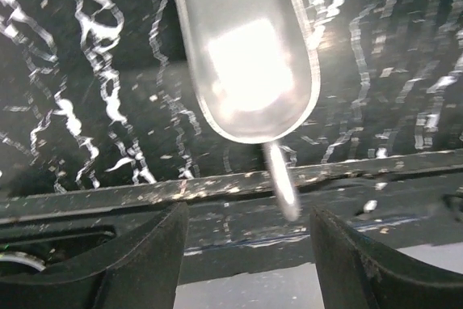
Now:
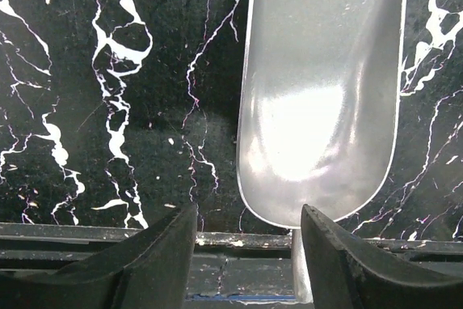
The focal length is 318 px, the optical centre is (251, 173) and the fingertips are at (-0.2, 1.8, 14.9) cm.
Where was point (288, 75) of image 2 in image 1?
[223, 22]
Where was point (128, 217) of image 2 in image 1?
[136, 173]
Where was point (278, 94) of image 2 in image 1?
[219, 39]
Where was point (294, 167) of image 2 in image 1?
[252, 99]
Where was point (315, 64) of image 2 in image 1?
[241, 8]
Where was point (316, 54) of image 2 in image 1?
[239, 0]
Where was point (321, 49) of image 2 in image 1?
out of view
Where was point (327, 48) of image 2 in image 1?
out of view
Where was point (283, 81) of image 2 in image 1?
[221, 28]
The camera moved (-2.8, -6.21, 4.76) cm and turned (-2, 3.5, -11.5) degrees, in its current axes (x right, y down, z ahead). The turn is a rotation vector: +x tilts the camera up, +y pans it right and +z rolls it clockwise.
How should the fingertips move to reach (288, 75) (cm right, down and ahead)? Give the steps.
In image 1: (223, 22)
Lens distortion: small
With the camera's turn undone = (223, 22) rotated by (2, -3.5, 11.5) degrees = (235, 3)
Disparity in y = 3 - 75 = -72 px
Pixels from centre = 3 - 173 = -170 px
Depth = (focal length * move down - pixels from centre * move ahead) / disparity = (318 * (-6.21) - (-170) * 4.76) / (-72) = (-1974.78 - (-809.2)) / (-72) = -1165.58 / (-72) = 16.2 cm
Right of the camera = (x - centre x) * depth / focal length = (288 - 251) * 16.2 / 318 = 1.9 cm
Down from the camera = (y - centre y) * depth / focal length = (75 - 173) * 16.2 / 318 = -5.0 cm
Offset = (right, down, depth) - fingertips = (1.9, -5.0, 16.2) - (-0.2, 1.8, 14.9) = (2.1, -6.8, 1.3) cm
Between the fingers? no
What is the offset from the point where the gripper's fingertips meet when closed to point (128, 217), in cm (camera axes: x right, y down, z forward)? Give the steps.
In image 1: (136, 173)
Lens distortion: small
With the camera's turn undone = (136, 173) rotated by (2, -3.5, 11.5) degrees = (117, 136)
Disparity in y = 136 - 217 = -81 px
Pixels from centre = 136 - 173 = -37 px
Depth = (focal length * move down - pixels from centre * move ahead) / disparity = (318 * (-6.21) - (-37) * 4.76) / (-81) = (-1974.78 - (-176.12)) / (-81) = -1798.66 / (-81) = 22.2 cm
Right of the camera ≈ -8.7 cm
Down from the camera ≈ 3.1 cm
Offset = (right, down, depth) - fingertips = (-8.7, 3.1, 22.2) - (-0.2, 1.8, 14.9) = (-8.5, 1.3, 7.3) cm
Between the fingers? no
